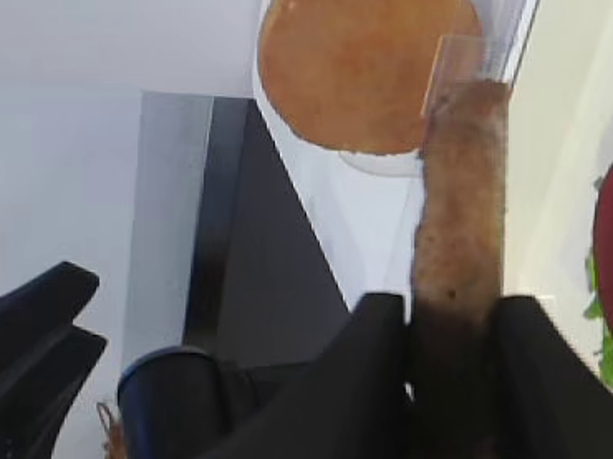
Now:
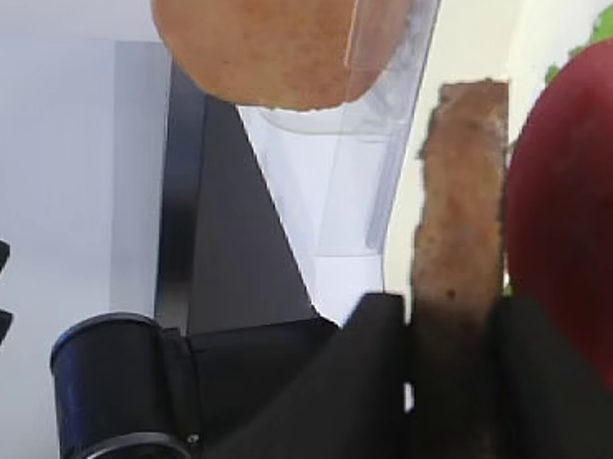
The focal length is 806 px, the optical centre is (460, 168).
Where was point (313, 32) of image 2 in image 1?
[395, 85]
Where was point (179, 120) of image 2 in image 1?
[216, 168]
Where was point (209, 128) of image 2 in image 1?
[244, 178]
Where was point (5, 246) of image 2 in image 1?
[96, 276]
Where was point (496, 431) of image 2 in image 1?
on the gripper
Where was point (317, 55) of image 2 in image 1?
[396, 106]
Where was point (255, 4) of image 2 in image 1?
[348, 60]
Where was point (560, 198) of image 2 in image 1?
out of view
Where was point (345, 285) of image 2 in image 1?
hidden
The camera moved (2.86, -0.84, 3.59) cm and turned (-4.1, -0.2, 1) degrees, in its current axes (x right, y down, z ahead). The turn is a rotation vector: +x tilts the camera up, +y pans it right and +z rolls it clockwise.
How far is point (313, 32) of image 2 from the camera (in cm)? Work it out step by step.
Same point in image 1: (395, 85)
Lens distortion: small
Corrected for the turn = (395, 85) rotated by (4.1, 0.2, -1) degrees = (395, 27)
Shift in x = 395 - 313 = 82 px
Pixels from centre = 395 - 460 = -65 px
Depth = (focal length × move right - pixels from centre × move ahead) / shift = (806 × 2.86 - (-65) × 3.59) / 82 = (2305.16 - (-233.35)) / 82 = 2538.51 / 82 = 31.0 cm
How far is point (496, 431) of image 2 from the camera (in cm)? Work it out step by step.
Same point in image 1: it moves with the camera, so can't triangulate
Depth by eye ≈ 11.2 cm
